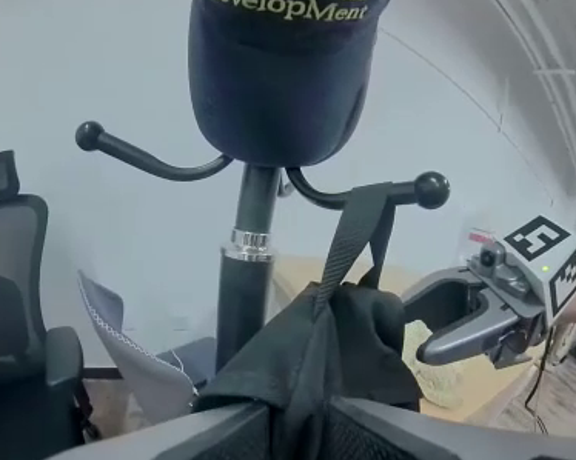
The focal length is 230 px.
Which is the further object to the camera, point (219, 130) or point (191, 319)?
point (191, 319)

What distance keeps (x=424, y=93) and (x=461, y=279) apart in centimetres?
162.4

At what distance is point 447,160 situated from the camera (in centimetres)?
149.9

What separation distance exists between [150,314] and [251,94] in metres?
1.213

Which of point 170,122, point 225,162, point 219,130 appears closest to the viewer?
point 219,130

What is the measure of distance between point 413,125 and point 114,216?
1.697m

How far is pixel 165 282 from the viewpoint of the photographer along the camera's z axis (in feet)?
3.359

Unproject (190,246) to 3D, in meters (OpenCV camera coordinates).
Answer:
(-0.456, 0.068, 1.042)

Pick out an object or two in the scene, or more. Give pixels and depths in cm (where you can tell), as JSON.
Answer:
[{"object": "knob", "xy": [430, 191], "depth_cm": 11.9}, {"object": "coat rack", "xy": [247, 276], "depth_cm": 19.6}, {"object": "backpack", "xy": [322, 345]}]

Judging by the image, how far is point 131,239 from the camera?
3.093 ft

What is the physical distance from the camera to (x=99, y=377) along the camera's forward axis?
923mm

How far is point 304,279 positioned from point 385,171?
2.774 ft

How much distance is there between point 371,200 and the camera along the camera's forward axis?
132 mm

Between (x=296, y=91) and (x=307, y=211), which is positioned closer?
(x=296, y=91)

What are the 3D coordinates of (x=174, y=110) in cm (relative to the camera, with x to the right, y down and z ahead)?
(-47.2, -52.6, 91.9)

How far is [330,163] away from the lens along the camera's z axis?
1207 mm

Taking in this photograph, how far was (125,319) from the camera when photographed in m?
0.975

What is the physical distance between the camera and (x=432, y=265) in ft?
5.371
